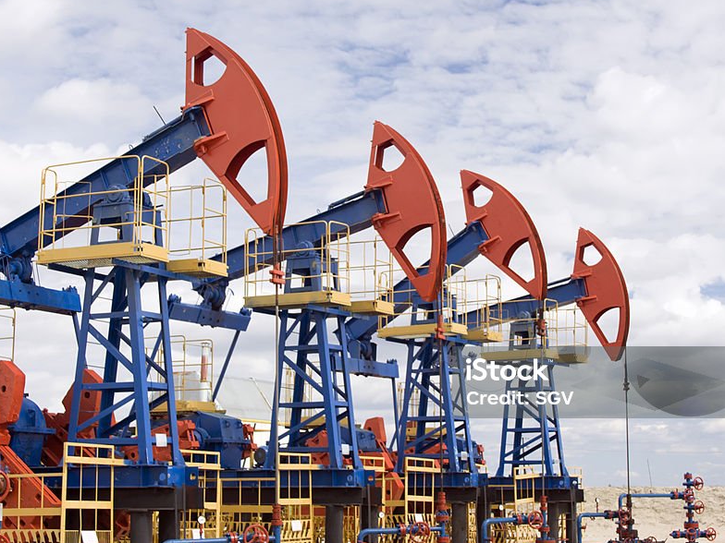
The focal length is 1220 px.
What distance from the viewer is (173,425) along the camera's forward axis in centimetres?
1342

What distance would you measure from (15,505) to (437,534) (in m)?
6.00

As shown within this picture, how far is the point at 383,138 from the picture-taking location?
18.1m

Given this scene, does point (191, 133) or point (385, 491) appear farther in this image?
point (385, 491)

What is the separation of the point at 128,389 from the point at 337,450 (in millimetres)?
3934

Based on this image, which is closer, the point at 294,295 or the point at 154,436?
the point at 154,436

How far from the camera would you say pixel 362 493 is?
1617 cm

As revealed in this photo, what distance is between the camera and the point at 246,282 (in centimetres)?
1643

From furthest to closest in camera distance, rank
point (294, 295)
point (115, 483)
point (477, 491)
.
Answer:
point (477, 491) → point (294, 295) → point (115, 483)

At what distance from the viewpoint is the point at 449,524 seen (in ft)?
71.9

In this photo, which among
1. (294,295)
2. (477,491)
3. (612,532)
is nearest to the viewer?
(294,295)

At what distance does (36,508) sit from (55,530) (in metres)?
0.33

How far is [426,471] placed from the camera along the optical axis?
63.2 feet

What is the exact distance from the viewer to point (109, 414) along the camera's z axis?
1377 cm

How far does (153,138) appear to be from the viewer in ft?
47.4

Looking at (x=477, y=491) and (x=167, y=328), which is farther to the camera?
(x=477, y=491)

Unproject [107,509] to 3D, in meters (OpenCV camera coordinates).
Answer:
(-2.75, 2.57, 13.16)

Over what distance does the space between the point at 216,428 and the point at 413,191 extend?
446 cm

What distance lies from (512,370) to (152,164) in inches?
448

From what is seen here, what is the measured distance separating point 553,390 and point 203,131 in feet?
39.0

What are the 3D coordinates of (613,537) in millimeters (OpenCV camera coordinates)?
(7596, 8072, 36916)

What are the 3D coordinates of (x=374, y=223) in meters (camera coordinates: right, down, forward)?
(0.18, -0.71, 17.85)

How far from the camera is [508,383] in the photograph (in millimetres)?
23933
